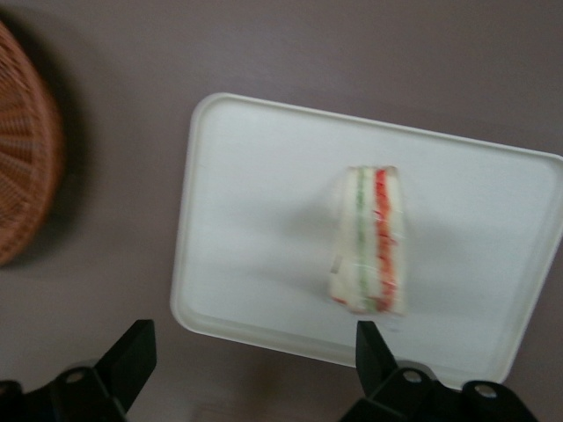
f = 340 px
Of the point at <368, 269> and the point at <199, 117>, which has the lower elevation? point at <199, 117>
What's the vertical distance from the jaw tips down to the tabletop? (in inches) 8.1
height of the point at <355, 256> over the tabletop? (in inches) 2.5
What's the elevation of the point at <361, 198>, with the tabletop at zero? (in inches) 1.2
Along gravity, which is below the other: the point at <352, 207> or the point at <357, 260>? point at <352, 207>
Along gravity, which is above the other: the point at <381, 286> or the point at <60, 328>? point at <381, 286>
